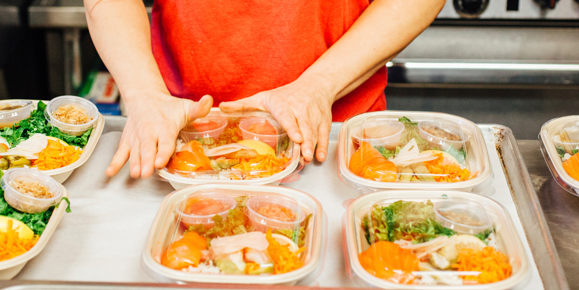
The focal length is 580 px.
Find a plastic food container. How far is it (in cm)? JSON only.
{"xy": [176, 230], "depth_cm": 65.3}
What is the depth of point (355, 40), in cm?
89.1
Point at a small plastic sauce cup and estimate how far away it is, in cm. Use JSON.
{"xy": [279, 208], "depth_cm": 68.1}
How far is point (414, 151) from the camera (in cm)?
78.2
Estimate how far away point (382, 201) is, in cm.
69.8
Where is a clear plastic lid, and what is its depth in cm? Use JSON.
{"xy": [235, 234], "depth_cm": 63.4}
